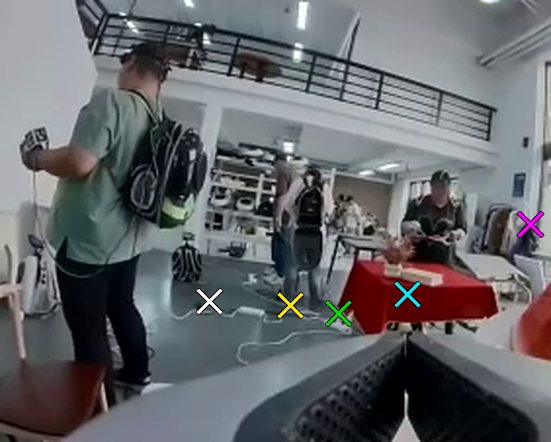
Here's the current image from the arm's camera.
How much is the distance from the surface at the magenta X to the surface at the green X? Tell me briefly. Just about 336 cm.
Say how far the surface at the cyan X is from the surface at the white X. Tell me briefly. Around 214 cm, point to point.
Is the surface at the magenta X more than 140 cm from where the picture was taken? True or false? True.
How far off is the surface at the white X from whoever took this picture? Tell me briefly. Somewhere near 305 cm.
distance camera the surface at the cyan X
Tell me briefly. 140 cm.
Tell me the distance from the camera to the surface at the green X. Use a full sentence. The camera is 296 cm from the surface at the green X.
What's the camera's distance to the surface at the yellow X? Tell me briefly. It's about 313 cm away.
